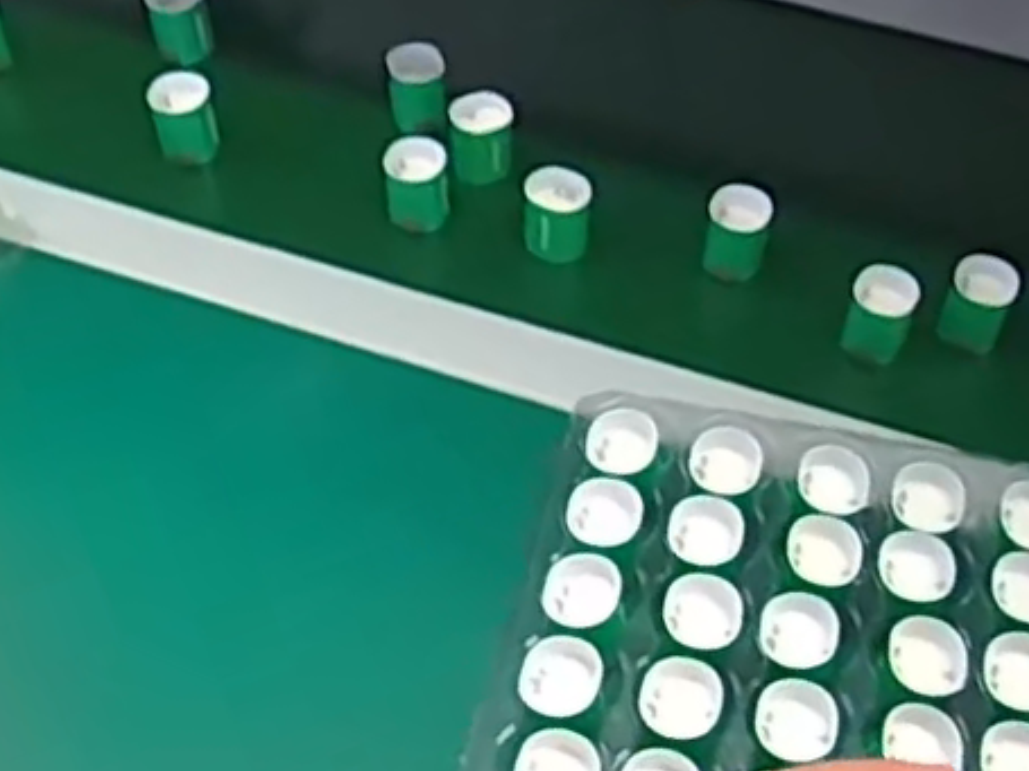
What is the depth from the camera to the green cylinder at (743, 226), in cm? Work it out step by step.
Opposite edges: (738, 182), (738, 283)
Actual size parallel to the image plane ≈ 4.9 cm
Apparent size = 283 − 182 = 101 px
Focal length ≈ 1350 px
Depth = focal length × actual size / apparent size = 1350 × 4.9 / 101 = 65.5 cm
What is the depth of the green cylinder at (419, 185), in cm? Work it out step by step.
Opposite edges: (415, 135), (415, 234)
Actual size parallel to the image plane ≈ 4.9 cm
Apparent size = 234 − 135 = 99 px
Depth = focal length × actual size / apparent size = 1350 × 4.9 / 99 = 66.8 cm
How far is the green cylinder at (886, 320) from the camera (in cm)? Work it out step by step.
Opposite edges: (896, 264), (863, 362)
Actual size parallel to the image plane ≈ 4.8 cm
Apparent size = √((896 − 863)² + (362 − 264)²) = 103 px
Depth = focal length × actual size / apparent size = 1350 × 4.8 / 103 = 62.9 cm
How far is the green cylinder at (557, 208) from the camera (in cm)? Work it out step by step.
Opposite edges: (557, 164), (557, 266)
Actual size parallel to the image plane ≈ 5.0 cm
Apparent size = 266 − 164 = 102 px
Depth = focal length × actual size / apparent size = 1350 × 5.0 / 102 = 66.2 cm
